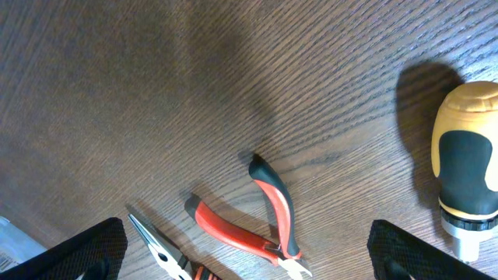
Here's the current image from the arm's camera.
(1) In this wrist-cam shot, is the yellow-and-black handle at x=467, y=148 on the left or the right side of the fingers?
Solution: Right.
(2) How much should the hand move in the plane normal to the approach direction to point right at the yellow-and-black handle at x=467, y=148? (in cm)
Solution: Right by 9.5 centimeters / up by 2.3 centimeters.
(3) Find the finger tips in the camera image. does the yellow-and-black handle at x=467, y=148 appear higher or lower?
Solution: Higher.
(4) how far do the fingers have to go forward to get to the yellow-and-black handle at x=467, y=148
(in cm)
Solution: 2.5 centimeters.
